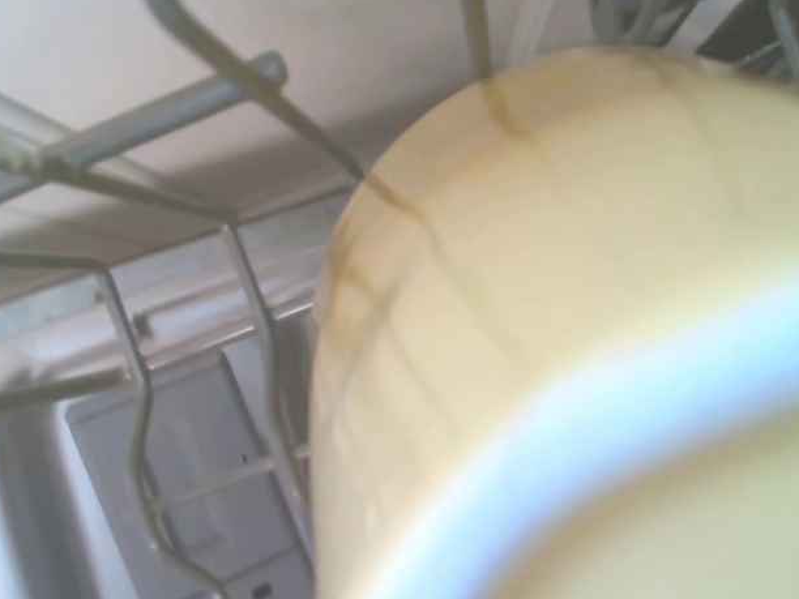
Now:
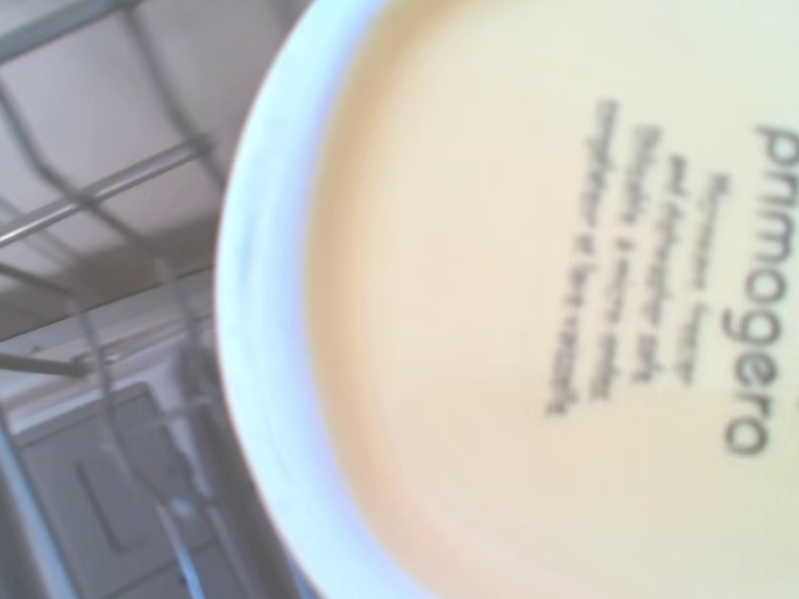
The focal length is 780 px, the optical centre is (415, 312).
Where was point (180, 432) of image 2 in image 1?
[257, 410]
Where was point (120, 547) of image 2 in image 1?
[180, 542]
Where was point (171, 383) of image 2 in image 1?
[249, 349]
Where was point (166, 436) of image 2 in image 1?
[239, 414]
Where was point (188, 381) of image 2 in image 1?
[269, 349]
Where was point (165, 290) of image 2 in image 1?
[248, 232]
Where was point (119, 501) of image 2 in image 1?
[181, 489]
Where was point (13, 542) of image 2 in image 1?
[60, 526]
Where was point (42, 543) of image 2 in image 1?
[92, 530]
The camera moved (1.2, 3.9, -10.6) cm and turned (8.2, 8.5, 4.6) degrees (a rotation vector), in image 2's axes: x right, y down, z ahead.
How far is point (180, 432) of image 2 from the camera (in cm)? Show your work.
Match in image 1: (257, 410)
Lens distortion: small
Without the rotation = (257, 410) rotated by (-8.2, -8.5, -4.6) degrees = (139, 552)
Shift in y = 552 - 432 = 120 px
Pixels from centre = 552 - 312 = 240 px
Depth = (focal length * move down - pixels from centre * move ahead) / shift = (780 * 3.9 - 240 * (-10.6)) / 120 = (3042 - (-2544)) / 120 = 5586 / 120 = 46.5 cm
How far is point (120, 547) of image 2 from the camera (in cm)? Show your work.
Match in image 1: (180, 542)
Lens distortion: small
Without the rotation = (180, 542) rotated by (-8.2, -8.5, -4.6) degrees = (55, 714)
Shift in y = 714 - 547 = 167 px
Pixels from centre = 714 - 312 = 402 px
Depth = (focal length * move down - pixels from centre * move ahead) / shift = (780 * 3.9 - 402 * (-10.6)) / 167 = (3042 - (-4261.2)) / 167 = 7303.2 / 167 = 43.7 cm
